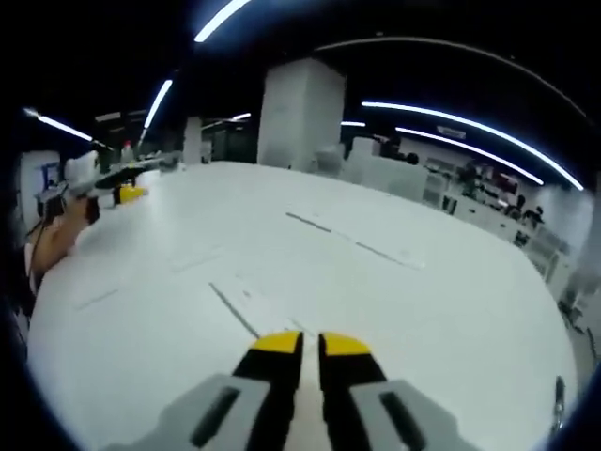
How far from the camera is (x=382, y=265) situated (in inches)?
10.67

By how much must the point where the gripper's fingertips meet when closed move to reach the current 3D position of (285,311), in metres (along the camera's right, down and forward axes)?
(-0.033, 0.012, 0.049)

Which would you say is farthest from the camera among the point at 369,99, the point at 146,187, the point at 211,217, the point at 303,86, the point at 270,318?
the point at 369,99

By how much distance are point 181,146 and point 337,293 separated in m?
5.607

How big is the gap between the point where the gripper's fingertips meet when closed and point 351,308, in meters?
0.072

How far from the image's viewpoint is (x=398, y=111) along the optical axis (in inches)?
132.10

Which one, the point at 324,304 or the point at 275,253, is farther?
the point at 275,253

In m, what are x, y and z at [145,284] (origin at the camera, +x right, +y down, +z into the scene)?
(-0.189, 0.051, 0.167)

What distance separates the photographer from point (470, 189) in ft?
10.089

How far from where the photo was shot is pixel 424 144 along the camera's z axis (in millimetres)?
3370

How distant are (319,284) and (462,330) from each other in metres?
0.184

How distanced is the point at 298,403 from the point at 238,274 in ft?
0.513

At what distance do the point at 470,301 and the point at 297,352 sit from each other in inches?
10.57

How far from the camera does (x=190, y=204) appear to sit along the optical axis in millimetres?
429

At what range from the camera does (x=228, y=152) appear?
4.590 meters

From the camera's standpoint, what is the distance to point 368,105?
143.17 inches

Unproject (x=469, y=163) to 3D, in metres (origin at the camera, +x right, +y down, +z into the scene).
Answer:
(3.415, -1.632, 2.890)

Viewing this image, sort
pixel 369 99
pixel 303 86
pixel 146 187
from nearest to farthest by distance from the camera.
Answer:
pixel 146 187 → pixel 303 86 → pixel 369 99

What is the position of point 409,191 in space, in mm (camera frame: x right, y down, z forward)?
(508, -243, 869)

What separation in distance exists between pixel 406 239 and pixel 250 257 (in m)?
0.306

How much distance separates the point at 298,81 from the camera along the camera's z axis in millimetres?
2444

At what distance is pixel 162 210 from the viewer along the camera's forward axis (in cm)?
37.4

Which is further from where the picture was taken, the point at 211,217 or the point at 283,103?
the point at 283,103

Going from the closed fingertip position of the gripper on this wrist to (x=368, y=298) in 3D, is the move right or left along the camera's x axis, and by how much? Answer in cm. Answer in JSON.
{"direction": "right", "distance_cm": 5.6}

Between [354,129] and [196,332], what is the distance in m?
4.954

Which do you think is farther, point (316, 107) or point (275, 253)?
point (316, 107)

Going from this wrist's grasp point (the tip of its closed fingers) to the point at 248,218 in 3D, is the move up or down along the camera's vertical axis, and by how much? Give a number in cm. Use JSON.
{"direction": "up", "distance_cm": 9.8}
